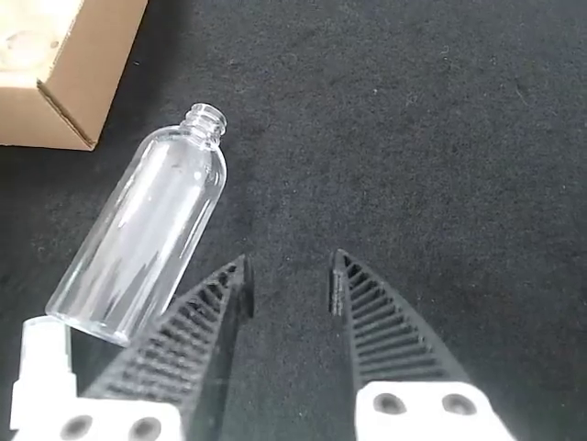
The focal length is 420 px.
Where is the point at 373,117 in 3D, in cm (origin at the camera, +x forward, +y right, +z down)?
(21.3, 4.4, -5.0)

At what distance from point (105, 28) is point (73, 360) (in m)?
0.16

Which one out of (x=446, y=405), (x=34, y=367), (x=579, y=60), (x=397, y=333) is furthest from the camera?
(x=579, y=60)

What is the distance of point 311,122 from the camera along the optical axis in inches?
8.46

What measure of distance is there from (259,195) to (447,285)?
0.308 feet

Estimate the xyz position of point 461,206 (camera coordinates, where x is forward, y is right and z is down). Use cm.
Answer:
(19.0, 7.9, -0.4)

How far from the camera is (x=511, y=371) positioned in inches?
6.39

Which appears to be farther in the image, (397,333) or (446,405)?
(397,333)

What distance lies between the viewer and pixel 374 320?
10.9 cm

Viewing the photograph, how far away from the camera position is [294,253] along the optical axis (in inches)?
7.43

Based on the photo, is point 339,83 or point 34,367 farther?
point 339,83

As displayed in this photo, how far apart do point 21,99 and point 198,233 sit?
100 millimetres

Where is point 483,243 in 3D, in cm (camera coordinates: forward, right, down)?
(18.2, 8.6, 1.2)

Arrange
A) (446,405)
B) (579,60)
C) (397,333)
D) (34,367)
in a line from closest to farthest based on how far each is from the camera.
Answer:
(446,405)
(397,333)
(34,367)
(579,60)

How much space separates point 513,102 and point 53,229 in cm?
23.6

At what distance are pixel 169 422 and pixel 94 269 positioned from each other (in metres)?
0.10

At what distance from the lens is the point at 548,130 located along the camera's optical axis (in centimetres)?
20.0

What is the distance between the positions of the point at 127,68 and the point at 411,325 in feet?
0.70

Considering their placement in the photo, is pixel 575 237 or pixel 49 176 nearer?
pixel 575 237

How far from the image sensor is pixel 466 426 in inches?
3.02

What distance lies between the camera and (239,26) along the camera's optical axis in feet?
0.81

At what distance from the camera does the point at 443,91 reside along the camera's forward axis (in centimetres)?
21.5

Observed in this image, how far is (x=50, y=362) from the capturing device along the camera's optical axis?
168mm
